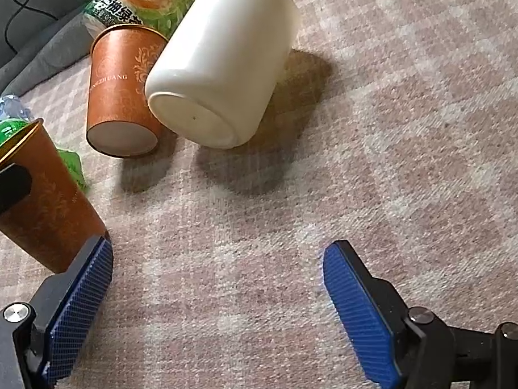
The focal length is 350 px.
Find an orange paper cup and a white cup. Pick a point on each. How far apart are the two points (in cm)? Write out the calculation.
Orange paper cup: pixel (53, 220), depth ~ 18.4 cm
White cup: pixel (211, 84), depth ~ 17.4 cm
Gap across the image ~ 11.7 cm
Depth gap = 18.4 - 17.4 = 1.0 cm
Straight-line distance = sqrt(gap across the image**2 + depth gap**2) = sqrt(11.7**2 + 1.0**2) = 11.7 cm
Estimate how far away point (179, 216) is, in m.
0.212
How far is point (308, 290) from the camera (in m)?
0.150
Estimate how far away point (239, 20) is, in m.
0.188
